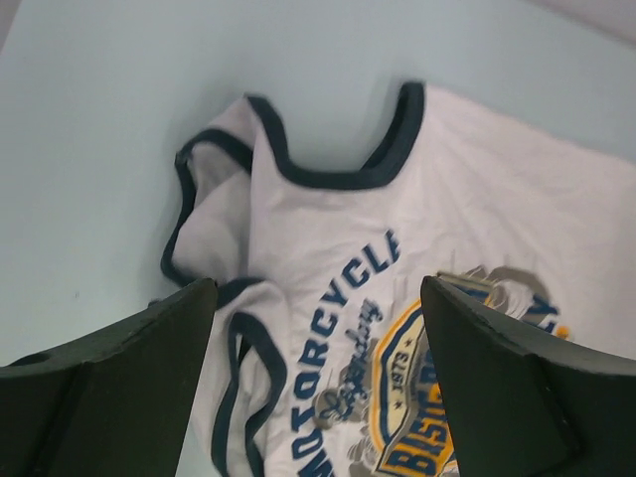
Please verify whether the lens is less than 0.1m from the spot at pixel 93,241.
no
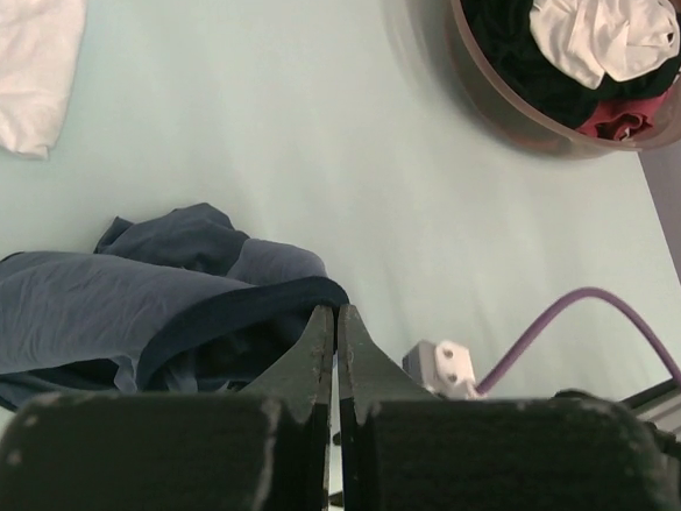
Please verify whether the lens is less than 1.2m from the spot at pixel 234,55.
yes
